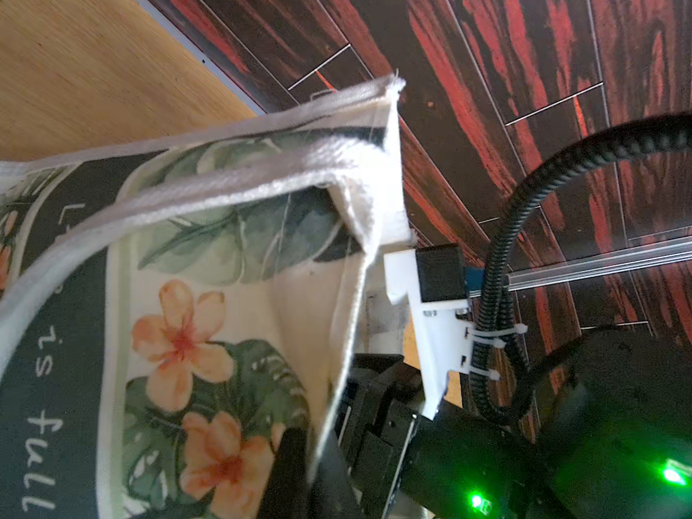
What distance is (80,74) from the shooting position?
0.285m

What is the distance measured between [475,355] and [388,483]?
78 millimetres

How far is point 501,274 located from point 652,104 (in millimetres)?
489

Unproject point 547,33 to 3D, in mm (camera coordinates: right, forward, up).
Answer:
(220, 411, 237)

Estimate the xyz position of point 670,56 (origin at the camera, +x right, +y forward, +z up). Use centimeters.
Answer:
(36.5, 44.1, 21.9)

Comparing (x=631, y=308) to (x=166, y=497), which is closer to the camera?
(x=166, y=497)

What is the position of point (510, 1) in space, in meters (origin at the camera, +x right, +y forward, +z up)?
(0.168, 0.379, 0.254)

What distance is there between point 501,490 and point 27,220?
0.889 feet

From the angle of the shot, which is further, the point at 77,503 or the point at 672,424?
the point at 672,424

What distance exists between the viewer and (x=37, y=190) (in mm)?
174

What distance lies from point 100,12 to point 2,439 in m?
0.381

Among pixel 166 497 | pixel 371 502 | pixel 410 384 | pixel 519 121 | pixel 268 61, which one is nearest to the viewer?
pixel 166 497

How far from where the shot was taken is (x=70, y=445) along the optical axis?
0.366ft

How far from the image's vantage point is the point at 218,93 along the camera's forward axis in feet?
1.415

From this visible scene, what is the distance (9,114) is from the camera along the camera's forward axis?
0.232 meters

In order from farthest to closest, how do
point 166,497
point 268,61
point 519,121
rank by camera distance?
1. point 519,121
2. point 268,61
3. point 166,497

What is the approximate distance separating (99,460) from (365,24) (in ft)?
1.444

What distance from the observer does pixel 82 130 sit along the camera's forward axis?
0.277 meters

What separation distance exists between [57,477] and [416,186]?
60.9 cm

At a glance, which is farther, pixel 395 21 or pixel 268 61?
pixel 268 61

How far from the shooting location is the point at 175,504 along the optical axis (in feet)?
0.329

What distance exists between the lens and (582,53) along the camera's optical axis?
434 millimetres

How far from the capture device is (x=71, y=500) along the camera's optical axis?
107 mm
